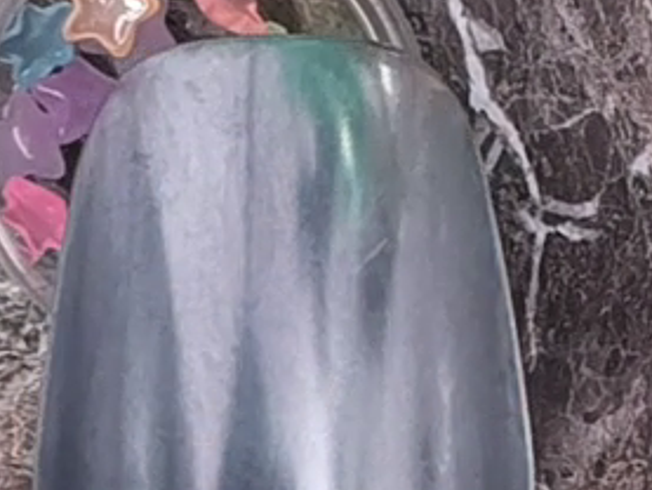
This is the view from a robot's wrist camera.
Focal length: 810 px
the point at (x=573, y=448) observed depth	27 centimeters
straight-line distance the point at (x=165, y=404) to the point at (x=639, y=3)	22 centimeters
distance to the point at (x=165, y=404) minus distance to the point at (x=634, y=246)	-17 centimeters
